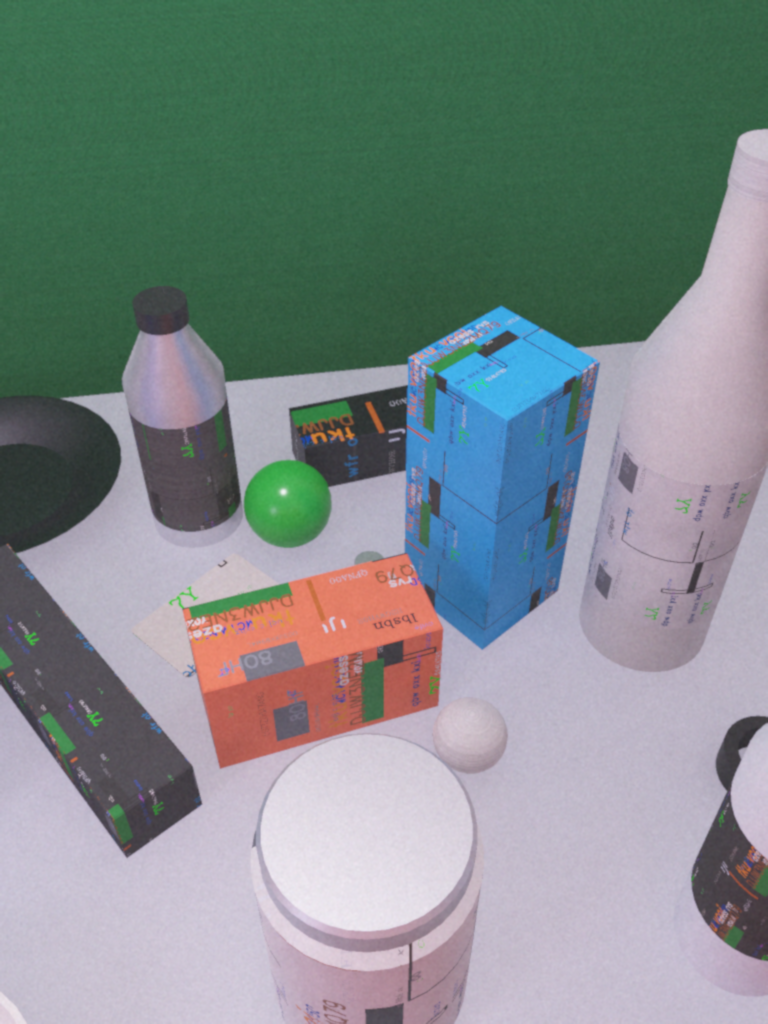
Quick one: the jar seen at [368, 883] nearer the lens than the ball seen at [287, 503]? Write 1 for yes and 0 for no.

1

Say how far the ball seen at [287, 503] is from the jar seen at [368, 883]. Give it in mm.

My estimate is 304 mm.

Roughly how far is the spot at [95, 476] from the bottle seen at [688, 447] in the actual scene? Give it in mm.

roughly 405 mm

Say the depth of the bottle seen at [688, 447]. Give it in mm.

471 mm from the camera.

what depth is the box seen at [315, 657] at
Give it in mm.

Somewhere near 509 mm.

